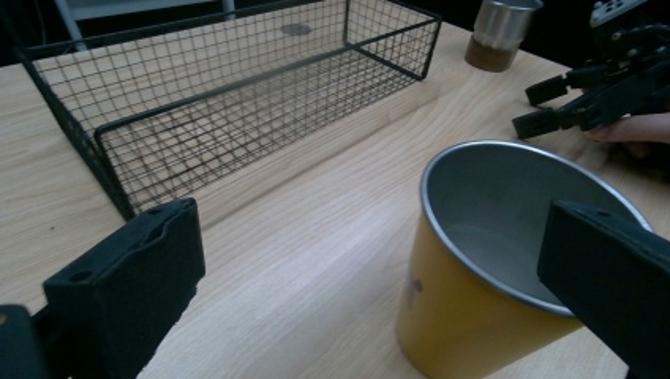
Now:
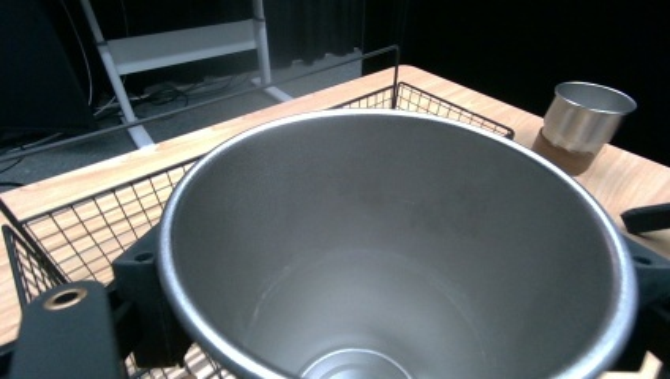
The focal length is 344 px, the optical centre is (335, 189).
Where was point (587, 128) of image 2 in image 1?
[507, 26]
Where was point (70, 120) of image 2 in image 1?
hidden
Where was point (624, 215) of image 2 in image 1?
[528, 90]
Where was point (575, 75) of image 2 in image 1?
hidden
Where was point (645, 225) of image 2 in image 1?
[542, 96]
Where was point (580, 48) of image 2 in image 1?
out of view
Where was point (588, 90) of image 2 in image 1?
out of view
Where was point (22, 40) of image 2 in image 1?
out of view
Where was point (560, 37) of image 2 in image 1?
out of view
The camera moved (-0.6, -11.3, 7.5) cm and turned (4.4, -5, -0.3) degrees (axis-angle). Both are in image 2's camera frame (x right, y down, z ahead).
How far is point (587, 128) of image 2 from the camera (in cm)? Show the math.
Match in image 1: (507, 26)
Lens distortion: small
Corrected for the turn = (507, 26) rotated by (-4.4, 5, 0.3) degrees = (541, 51)
Disparity in y = 51 - 128 = -77 px
Pixels from centre = 51 - 189 = -138 px
Depth = (focal length * move down - pixels from centre * move ahead) / disparity = (344 * (-11.3) - (-138) * 7.5) / (-77) = (-3887.2 - (-1035)) / (-77) = -2852.2 / (-77) = 37.0 cm
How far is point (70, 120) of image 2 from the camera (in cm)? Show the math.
Match in image 1: hidden, so can't triangulate
Depth by eye ~ 133.8 cm
